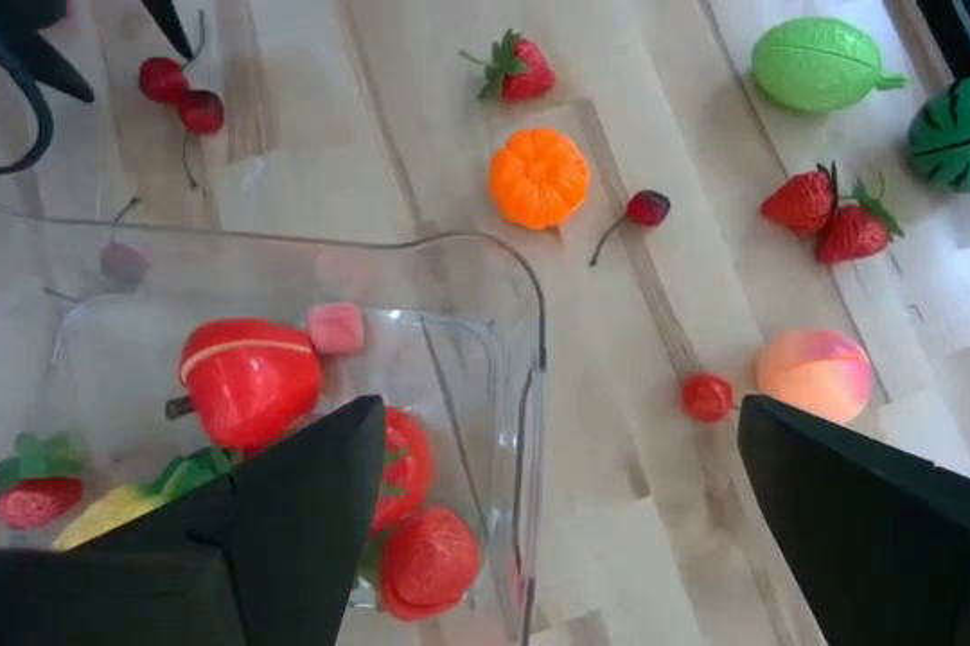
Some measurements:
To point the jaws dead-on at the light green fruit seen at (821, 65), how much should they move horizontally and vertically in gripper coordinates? right: 149 mm, up: 75 mm
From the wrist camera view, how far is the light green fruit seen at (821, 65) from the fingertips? around 297 mm
